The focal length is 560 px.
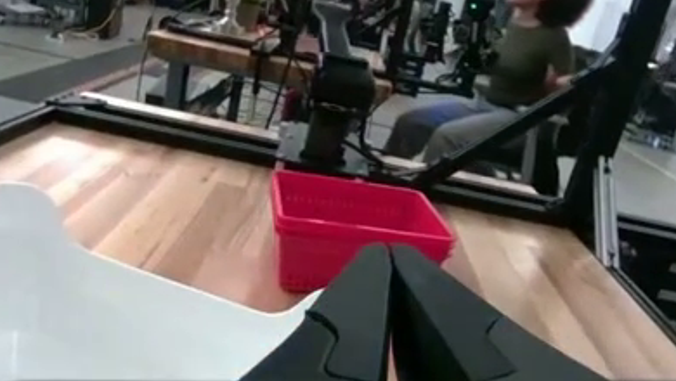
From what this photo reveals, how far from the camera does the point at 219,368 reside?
30.6cm

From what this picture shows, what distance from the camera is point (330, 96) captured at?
72.2 cm

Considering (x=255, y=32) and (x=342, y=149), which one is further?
(x=255, y=32)

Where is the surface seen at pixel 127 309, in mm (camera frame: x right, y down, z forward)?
(-114, 64, 307)

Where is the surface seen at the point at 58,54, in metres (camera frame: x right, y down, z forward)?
(-2.246, -1.094, 4.484)

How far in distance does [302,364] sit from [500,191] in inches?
30.89

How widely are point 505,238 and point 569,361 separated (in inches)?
26.09

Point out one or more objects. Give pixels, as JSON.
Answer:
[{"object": "seated person", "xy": [524, 40]}]

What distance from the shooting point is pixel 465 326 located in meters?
0.071

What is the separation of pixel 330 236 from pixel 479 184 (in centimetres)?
42.2

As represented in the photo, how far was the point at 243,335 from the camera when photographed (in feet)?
0.974

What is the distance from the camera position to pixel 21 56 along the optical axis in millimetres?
4226

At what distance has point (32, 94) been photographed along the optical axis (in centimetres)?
347.7

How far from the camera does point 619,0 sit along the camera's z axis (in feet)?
13.642

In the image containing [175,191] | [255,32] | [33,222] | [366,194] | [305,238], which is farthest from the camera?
[255,32]

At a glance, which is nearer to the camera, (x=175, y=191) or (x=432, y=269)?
(x=432, y=269)

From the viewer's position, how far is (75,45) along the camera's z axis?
191.40 inches

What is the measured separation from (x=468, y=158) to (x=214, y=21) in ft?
5.510
